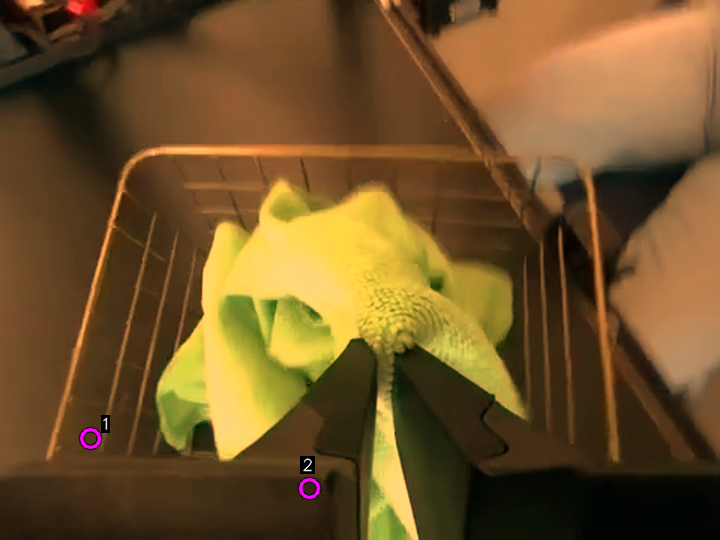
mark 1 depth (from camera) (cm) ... 36.0
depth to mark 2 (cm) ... 3.5
